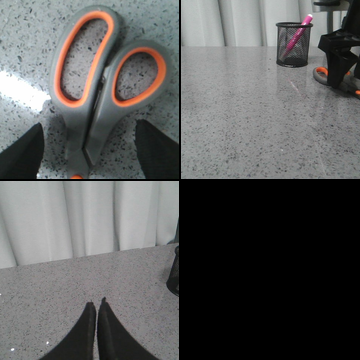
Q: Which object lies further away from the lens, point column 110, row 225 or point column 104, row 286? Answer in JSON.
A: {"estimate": "point column 110, row 225"}
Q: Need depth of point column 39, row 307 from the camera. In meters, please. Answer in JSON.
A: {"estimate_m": 0.395}
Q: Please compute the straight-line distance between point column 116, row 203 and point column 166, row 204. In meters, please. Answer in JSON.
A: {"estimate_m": 0.172}
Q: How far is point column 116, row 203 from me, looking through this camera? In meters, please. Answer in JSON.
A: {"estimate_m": 0.524}
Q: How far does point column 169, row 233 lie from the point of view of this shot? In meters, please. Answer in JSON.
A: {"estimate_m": 0.642}
